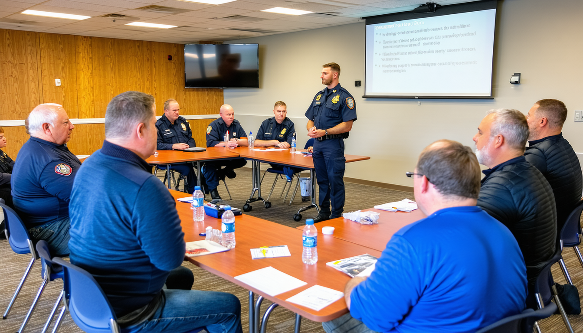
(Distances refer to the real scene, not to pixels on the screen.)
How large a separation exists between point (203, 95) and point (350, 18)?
4.40m

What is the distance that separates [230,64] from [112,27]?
2.60 metres

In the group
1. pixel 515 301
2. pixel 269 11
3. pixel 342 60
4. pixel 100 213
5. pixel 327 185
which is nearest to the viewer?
pixel 515 301

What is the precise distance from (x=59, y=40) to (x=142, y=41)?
1581 millimetres

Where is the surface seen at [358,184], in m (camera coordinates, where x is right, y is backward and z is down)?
(1.18, -7.87, 0.32)

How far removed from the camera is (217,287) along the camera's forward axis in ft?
11.6

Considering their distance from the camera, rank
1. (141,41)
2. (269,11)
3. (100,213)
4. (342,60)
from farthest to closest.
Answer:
(141,41)
(342,60)
(269,11)
(100,213)

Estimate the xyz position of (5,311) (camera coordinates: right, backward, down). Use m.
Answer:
(-1.90, -2.97, 0.97)

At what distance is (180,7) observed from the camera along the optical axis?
6.05 meters

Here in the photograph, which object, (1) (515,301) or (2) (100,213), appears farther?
(2) (100,213)

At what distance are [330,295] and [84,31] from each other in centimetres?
815

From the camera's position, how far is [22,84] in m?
8.11

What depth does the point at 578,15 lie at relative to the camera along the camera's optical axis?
5188 millimetres

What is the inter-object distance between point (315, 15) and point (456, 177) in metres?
5.93

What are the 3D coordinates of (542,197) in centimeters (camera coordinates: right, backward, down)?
(114, -203, 14)

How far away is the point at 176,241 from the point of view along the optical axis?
5.62ft

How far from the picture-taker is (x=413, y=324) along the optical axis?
1396 mm

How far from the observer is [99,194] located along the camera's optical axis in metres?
1.67

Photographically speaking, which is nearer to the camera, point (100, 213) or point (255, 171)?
point (100, 213)

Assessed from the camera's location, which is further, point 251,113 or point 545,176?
point 251,113

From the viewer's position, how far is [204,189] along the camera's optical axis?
6340mm

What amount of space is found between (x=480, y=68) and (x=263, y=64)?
480cm

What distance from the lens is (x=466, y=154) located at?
1407mm
